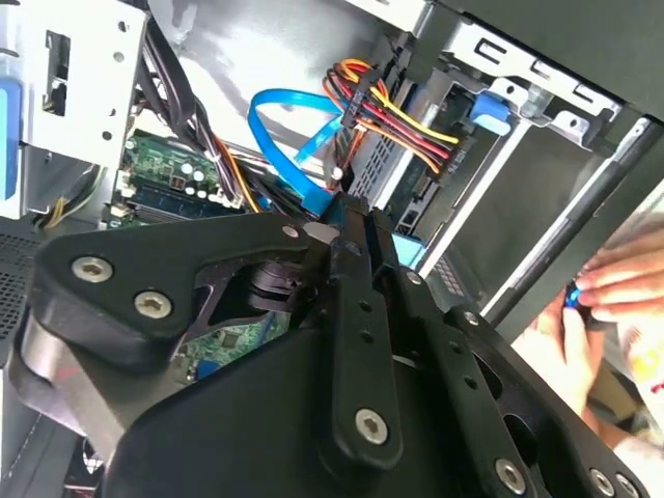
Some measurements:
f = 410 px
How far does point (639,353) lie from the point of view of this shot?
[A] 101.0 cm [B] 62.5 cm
B
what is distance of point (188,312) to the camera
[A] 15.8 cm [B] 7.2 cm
B
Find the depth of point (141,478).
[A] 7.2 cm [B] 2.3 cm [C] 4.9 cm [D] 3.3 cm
C
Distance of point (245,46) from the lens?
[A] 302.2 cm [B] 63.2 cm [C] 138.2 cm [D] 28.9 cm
D
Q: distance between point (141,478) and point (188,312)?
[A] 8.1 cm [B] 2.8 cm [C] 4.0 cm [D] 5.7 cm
B
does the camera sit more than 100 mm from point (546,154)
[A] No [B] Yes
B
